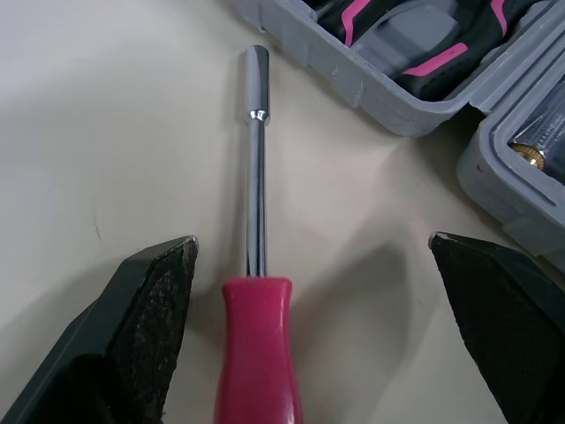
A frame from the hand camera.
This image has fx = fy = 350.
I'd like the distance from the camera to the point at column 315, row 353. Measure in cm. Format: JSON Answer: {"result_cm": 9.4}
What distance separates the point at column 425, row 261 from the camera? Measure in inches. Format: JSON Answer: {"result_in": 4.1}
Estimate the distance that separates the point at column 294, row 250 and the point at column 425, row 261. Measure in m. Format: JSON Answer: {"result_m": 0.040}
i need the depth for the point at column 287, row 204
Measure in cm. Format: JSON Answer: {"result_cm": 10.8}
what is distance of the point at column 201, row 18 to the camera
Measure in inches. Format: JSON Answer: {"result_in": 5.3}
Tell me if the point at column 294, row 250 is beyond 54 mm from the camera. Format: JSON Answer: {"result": true}
